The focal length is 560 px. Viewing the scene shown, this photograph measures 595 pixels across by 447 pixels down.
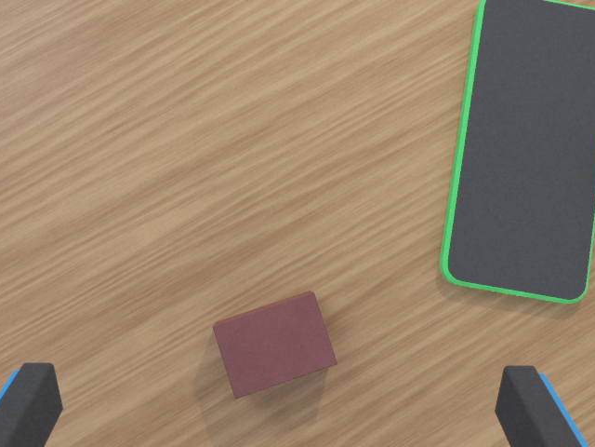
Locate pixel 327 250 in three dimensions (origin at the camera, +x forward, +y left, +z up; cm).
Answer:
(28.0, -1.5, -1.4)

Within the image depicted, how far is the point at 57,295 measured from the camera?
269mm

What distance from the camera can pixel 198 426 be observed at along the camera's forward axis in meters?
0.27

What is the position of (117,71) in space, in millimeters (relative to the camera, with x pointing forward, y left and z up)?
(280, 90, 76)

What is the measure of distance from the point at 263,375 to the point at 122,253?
9.1cm

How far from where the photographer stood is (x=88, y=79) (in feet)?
0.92

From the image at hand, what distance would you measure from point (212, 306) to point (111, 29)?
148 millimetres

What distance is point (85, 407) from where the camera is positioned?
0.873 ft

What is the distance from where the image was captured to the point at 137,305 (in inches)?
10.69

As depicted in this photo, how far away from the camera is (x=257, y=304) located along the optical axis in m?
0.28

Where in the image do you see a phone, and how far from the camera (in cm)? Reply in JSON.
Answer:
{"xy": [530, 149], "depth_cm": 28.3}

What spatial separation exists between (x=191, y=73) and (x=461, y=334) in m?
0.19

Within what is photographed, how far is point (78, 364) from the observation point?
26.7 cm

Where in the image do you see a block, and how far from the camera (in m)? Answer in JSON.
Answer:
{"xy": [274, 344], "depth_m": 0.252}

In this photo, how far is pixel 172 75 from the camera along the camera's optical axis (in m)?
0.28

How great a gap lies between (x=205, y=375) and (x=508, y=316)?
153mm
